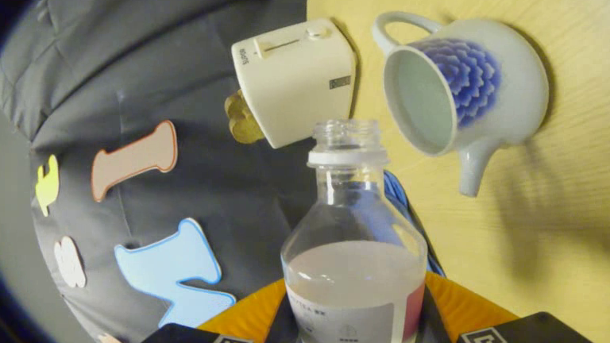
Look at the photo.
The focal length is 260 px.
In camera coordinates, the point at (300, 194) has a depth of 54.2 cm.
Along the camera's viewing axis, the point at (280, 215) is 52.9 cm out.
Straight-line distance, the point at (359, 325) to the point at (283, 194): 46.7 cm.
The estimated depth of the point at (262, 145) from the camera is 56.9 cm.
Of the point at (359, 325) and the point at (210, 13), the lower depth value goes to the point at (359, 325).
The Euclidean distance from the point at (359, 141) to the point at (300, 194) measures 45.2 cm.
